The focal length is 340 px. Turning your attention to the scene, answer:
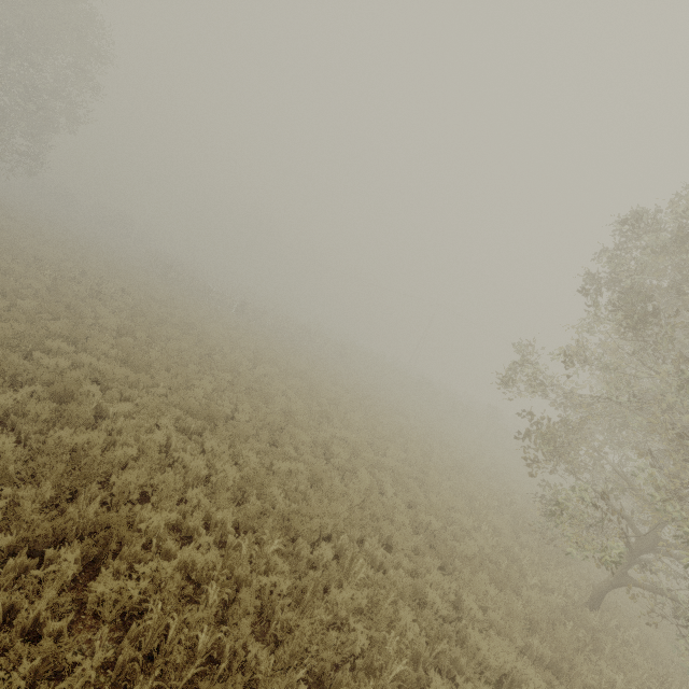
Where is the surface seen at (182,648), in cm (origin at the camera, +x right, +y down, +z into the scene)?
(-180, 337, 382)

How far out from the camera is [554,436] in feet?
33.0

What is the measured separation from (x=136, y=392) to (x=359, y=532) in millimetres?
6958

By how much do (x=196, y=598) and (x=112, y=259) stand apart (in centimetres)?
2966

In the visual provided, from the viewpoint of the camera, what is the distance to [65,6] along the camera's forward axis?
21969 millimetres

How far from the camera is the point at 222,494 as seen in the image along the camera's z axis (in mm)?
6988

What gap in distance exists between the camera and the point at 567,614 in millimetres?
8695

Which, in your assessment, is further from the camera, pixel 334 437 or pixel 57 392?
pixel 334 437

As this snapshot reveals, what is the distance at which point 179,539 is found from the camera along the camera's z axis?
604 cm

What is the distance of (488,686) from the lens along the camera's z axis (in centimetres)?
567

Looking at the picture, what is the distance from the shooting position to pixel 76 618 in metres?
4.28

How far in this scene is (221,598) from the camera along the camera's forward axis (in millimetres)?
4844

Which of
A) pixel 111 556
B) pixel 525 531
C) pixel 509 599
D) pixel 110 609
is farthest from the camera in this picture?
pixel 525 531

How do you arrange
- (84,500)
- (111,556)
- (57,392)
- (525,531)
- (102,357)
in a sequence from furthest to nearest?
(525,531) → (102,357) → (57,392) → (84,500) → (111,556)

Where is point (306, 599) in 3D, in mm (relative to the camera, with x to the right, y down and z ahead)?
(-617, 4108, 5559)

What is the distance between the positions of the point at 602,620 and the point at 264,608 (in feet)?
29.8

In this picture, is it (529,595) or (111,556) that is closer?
(111,556)

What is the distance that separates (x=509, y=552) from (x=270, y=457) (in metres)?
7.94

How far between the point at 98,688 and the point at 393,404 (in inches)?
827

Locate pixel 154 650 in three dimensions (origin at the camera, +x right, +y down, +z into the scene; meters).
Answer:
(-2.39, 3.84, 4.32)

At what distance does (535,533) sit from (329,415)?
8.82m

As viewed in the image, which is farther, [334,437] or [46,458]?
[334,437]

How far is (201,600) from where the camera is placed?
4.86m
